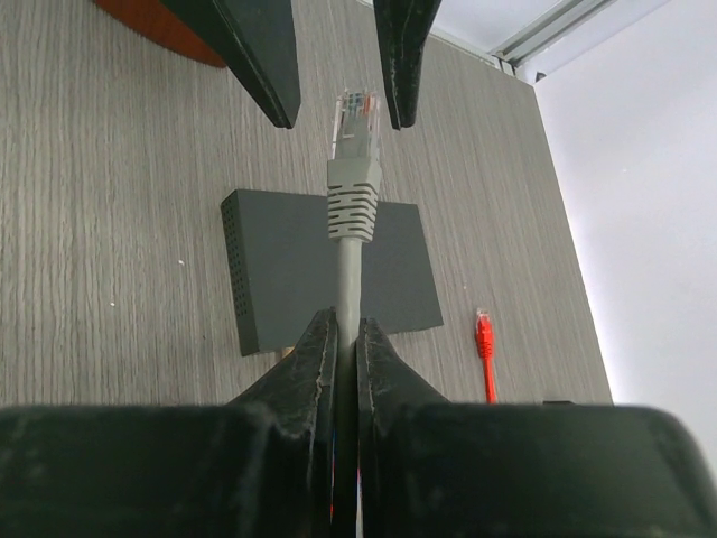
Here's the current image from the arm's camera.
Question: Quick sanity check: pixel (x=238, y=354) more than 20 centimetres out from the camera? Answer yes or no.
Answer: yes

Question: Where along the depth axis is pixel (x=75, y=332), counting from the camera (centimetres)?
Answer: 24.3 centimetres

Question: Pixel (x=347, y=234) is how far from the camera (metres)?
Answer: 0.123 metres

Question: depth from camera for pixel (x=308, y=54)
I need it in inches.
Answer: 15.8 inches

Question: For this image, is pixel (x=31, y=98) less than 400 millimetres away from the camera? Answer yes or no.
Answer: yes

